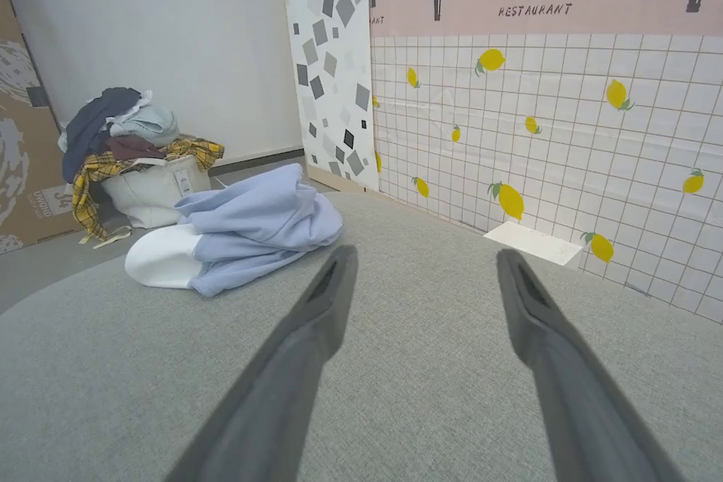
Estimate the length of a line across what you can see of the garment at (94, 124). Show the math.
True size ≈ 34.6 cm
Endpoints: (61, 173), (120, 87)
Size in pixels = √((120 − 61)² + (173 − 87)²) = 104 px
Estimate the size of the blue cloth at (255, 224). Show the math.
True size ≈ 14.5 cm
Endpoints: (195, 247), (325, 198)
Size in pixels = √((325 − 195)² + (247 − 198)²) = 139 px
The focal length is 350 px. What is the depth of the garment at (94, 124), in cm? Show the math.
Depth = focal length × true size / size in pixels = 350 × 34.6 / 104 = 116.4 cm
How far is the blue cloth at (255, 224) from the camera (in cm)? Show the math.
Depth = focal length × true size / size in pixels = 350 × 14.5 / 139 = 36.5 cm
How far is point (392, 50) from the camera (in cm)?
108.2
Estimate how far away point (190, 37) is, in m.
1.515
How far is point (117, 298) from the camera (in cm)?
36.0
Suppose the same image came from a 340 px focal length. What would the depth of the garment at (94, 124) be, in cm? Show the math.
Depth = focal length × true size / size in pixels = 340 × 34.6 / 104 = 113.1 cm
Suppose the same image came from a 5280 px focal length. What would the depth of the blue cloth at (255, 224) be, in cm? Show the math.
Depth = focal length × true size / size in pixels = 5280 × 14.5 / 139 = 550.8 cm
